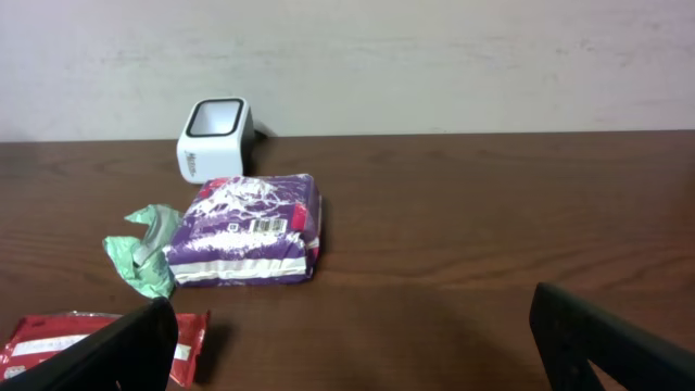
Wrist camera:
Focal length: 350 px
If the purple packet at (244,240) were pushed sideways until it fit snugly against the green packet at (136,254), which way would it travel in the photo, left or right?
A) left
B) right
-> A
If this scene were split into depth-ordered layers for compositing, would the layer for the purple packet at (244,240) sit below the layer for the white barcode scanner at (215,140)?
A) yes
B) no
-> B
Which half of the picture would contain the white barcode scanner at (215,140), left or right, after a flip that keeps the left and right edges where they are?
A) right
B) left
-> B
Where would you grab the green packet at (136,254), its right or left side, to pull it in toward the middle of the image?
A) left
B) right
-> B
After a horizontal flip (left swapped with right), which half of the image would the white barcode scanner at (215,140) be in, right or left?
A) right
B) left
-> A
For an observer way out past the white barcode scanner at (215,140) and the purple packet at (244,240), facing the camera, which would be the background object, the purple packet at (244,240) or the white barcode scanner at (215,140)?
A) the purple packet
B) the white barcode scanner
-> A
